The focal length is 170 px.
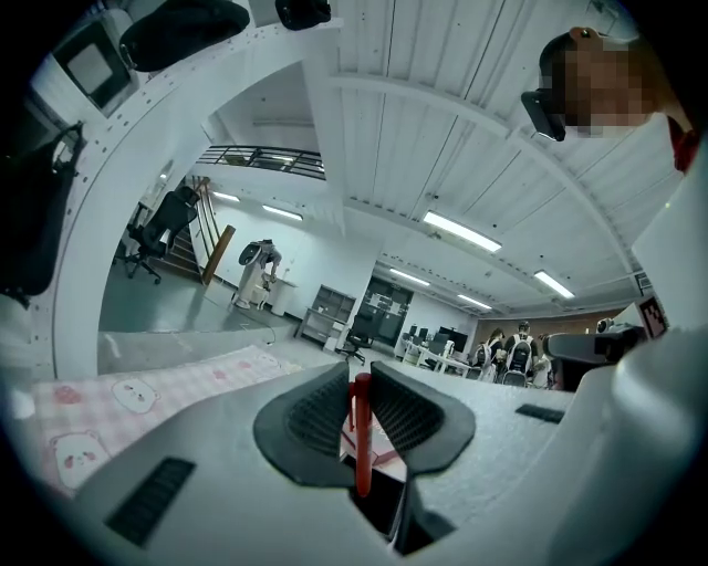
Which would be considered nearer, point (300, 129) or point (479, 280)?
point (300, 129)

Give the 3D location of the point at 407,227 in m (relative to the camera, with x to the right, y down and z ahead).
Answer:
(0.970, -1.006, 2.924)

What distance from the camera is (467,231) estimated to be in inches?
78.60

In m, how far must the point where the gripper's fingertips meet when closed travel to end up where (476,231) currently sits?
2.603

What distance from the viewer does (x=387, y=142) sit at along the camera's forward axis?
1696 millimetres

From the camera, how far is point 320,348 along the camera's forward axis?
3.310 m

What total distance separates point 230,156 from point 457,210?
612.0 cm

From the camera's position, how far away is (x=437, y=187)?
6.734 feet

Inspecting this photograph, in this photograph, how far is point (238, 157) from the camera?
3616 millimetres

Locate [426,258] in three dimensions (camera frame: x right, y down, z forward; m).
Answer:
(1.824, -0.599, 4.054)

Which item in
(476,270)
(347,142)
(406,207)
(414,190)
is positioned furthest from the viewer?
(476,270)

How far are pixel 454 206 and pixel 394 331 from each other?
134.08 inches

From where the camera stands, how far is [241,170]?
3.258 meters

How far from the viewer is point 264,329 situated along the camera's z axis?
2.101 metres

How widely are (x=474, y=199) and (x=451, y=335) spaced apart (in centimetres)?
386.5

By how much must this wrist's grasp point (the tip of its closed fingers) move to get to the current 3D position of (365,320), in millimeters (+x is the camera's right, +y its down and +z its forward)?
(246, 879, 3841)

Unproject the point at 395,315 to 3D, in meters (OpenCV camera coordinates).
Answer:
(1.128, 0.957, 4.535)

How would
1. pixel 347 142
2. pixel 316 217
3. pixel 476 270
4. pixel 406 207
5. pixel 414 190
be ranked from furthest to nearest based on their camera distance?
pixel 316 217 → pixel 476 270 → pixel 406 207 → pixel 414 190 → pixel 347 142

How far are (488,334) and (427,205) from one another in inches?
177.31

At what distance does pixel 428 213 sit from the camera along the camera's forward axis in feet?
6.710

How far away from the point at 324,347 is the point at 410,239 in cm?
300.6

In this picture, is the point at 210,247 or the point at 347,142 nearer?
the point at 347,142

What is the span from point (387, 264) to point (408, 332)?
2.009 metres

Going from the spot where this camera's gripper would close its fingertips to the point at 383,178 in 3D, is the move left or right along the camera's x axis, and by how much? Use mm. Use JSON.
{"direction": "right", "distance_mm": 425}

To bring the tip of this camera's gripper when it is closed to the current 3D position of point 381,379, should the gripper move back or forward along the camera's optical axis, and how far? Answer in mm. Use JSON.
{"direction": "back", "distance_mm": 21}

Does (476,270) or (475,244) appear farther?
(476,270)

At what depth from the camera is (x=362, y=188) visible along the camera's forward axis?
8.827ft
